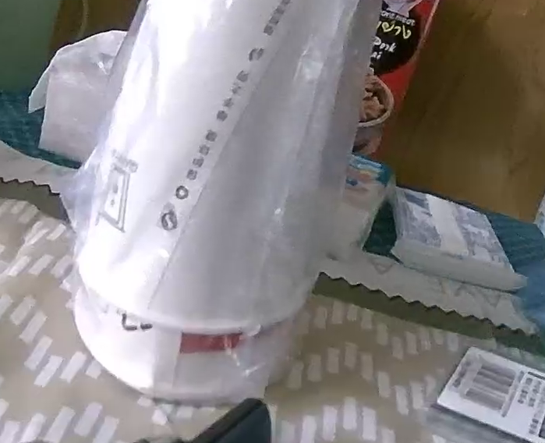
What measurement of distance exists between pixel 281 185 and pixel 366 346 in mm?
94

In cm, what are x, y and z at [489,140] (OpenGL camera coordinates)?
(18.9, 7.4, -48.4)

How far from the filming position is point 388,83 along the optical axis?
365 mm

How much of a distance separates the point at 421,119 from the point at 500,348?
0.282 meters

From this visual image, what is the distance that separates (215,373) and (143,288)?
34mm

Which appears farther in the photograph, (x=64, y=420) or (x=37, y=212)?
(x=37, y=212)

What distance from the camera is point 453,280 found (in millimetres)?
296

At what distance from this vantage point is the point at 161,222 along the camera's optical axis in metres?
0.158

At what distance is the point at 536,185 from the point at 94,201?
0.436 meters

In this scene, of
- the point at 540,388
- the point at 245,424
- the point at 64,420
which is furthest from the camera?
the point at 540,388

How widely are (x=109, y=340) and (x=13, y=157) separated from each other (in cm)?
16.7

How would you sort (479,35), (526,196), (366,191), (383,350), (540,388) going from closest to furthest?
(540,388) → (383,350) → (366,191) → (479,35) → (526,196)

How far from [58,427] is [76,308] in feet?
0.148

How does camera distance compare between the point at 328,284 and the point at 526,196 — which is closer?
the point at 328,284

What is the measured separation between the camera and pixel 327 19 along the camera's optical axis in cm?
14.7

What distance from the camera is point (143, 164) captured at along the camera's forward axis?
15.5 cm

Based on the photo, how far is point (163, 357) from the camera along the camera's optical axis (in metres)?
0.169

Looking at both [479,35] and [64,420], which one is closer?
[64,420]

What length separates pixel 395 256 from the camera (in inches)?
11.77

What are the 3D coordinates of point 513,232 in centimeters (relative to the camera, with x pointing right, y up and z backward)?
(18.5, -0.7, -41.9)

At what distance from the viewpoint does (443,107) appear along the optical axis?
0.478m

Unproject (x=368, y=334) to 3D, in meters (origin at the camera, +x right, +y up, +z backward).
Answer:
(0.039, -0.046, -0.233)

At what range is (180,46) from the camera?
144mm
